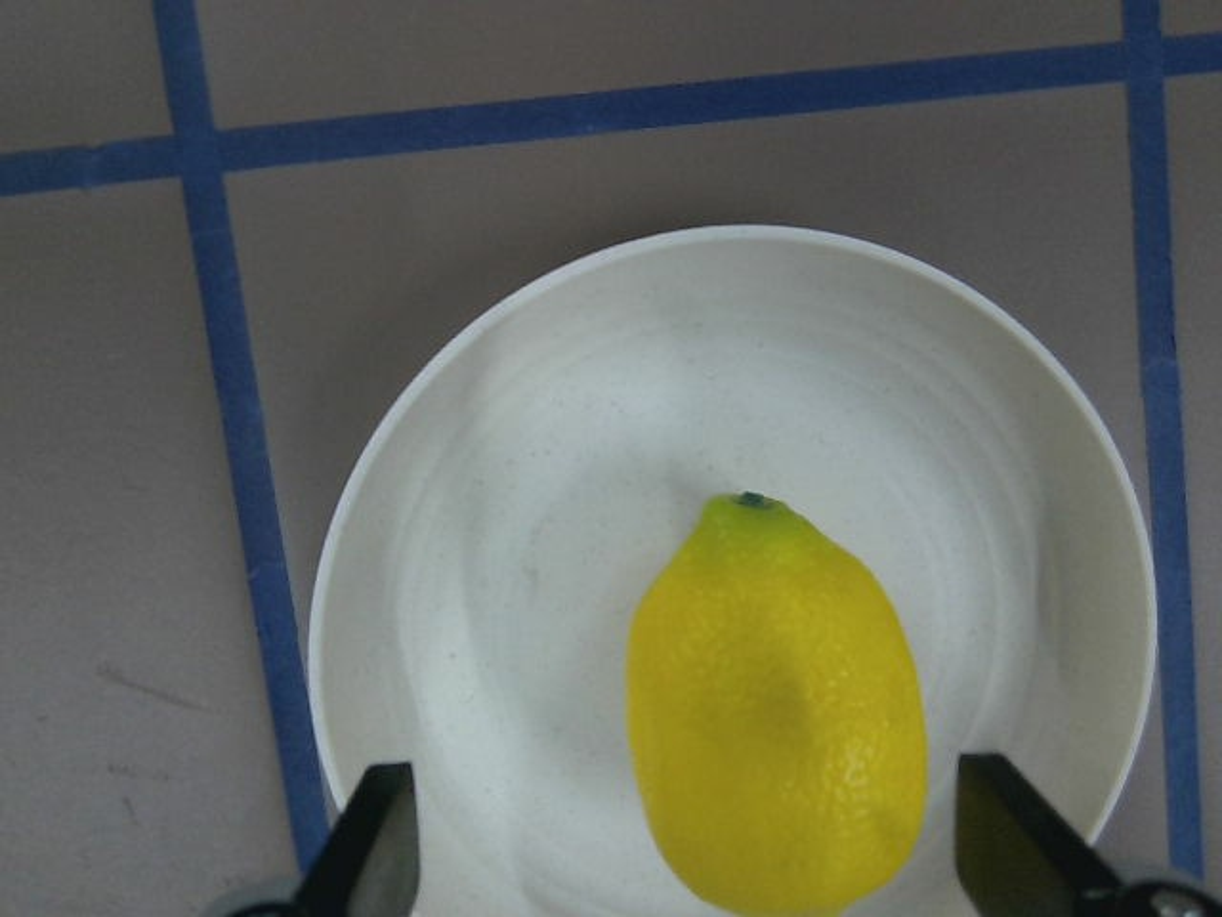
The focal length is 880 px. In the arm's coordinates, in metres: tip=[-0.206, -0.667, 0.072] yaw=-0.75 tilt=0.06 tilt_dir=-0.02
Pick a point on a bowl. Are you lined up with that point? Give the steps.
Bowl: at (816, 371)
Where the gripper would land: (675, 758)
Gap right in the picture ~ 0.040 m
Gap up in the picture ~ 0.077 m
Picture right, in the arm's axes = (cos(yaw), sin(yaw)) = (cos(-0.75), sin(-0.75)) = (0.732, -0.682)
Picture up, in the arm's axes = (-sin(yaw), cos(yaw)) = (0.682, 0.732)
Move = gap right * picture right + gap up * picture up = 0.040 * (0.732, -0.682) + 0.077 * (0.682, 0.732) = (0.082, 0.029) m
New position = tip + move = (-0.206, -0.667) + (0.082, 0.029) = (-0.124, -0.638) m
Length of the move = sqrt(0.082**2 + 0.029**2) = 0.087 m
Lined up (within 0.02 m)? 0.087 >= 0.02, so no
